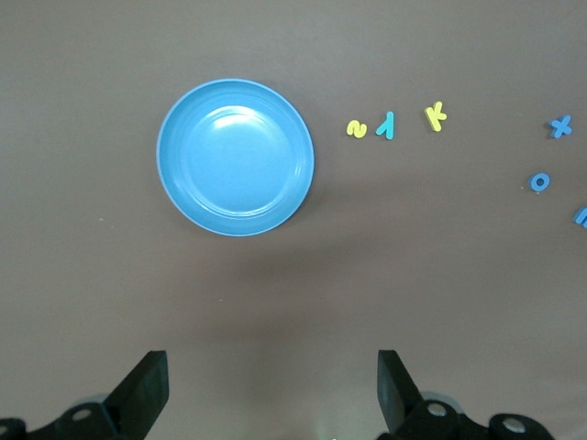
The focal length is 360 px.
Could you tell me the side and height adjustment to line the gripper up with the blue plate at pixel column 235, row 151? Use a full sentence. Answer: The in-plane displacement between the gripper axis and the blue plate amounts to 7.0 centimeters to the left and 13.0 centimeters up.
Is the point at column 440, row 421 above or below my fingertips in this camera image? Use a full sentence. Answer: The point at column 440, row 421 appears below the fingertips in the camera image.
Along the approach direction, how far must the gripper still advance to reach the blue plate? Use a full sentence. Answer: Moving straight along its axis, the tool tip reaches the level of the blue plate after 31.1 centimeters.
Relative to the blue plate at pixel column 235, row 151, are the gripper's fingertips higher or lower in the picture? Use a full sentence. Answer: In the picture, the gripper's fingertips appear lower than the blue plate at pixel column 235, row 151.
